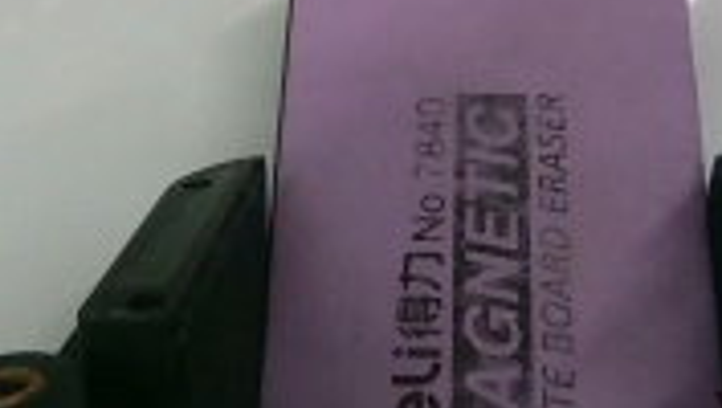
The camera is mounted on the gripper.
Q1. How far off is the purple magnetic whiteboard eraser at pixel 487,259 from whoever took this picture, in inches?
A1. That's 3.5 in.

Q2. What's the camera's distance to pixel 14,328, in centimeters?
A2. I'd say 13.5 cm.

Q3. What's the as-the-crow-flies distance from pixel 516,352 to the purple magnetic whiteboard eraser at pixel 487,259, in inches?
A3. They're about 0.4 in apart.

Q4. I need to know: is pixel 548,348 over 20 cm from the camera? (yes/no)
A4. no

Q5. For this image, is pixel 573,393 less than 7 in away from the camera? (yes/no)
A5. yes

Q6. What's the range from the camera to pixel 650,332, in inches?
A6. Around 3.3 in.

